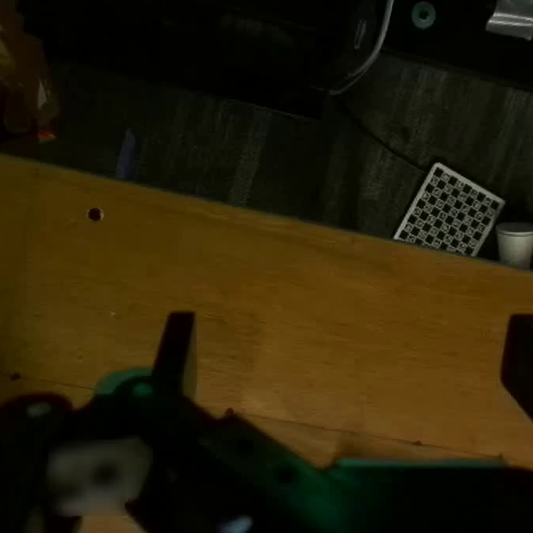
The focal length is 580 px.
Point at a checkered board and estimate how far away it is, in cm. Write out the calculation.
Pixel: (455, 208)
Edge pixels: (414, 199), (485, 239)
Size in pixels = √((485 − 414)² + (239 − 199)²) = 81 px
True size ≈ 20.6 cm
Depth = focal length × true size / size in pixels = 580 × 20.6 / 81 = 147.5 cm
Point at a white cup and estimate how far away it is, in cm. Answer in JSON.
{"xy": [514, 233], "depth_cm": 134.5}
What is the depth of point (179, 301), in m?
0.39
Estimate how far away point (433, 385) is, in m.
0.42
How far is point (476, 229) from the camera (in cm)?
141.7
